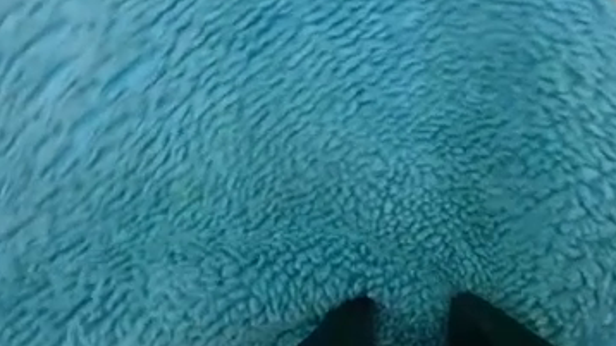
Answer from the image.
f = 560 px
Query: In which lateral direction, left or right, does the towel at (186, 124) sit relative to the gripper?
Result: left
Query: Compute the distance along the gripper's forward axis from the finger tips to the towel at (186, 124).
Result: roughly 0.7 cm
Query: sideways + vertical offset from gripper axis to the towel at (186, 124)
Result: 4.2 cm to the left, then 3.8 cm up
